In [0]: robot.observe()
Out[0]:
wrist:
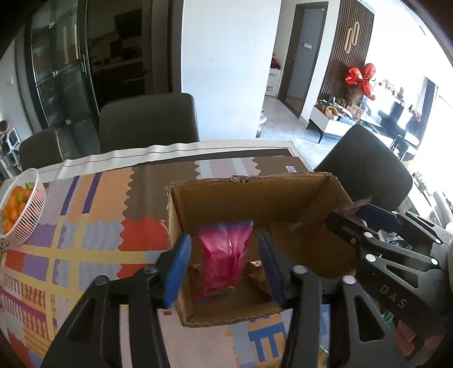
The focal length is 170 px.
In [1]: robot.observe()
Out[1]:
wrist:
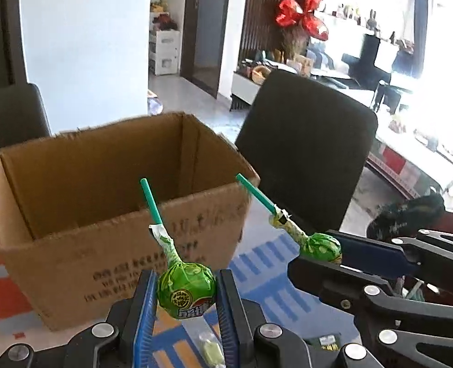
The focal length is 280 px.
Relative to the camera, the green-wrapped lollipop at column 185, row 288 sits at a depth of 0.109 meters.
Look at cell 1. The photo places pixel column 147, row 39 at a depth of 1.217 meters.
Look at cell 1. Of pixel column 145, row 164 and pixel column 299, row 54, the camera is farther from pixel column 299, row 54.
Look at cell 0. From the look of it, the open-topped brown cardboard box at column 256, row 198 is 0.235 meters from the camera.
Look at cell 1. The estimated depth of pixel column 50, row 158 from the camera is 0.267 meters.
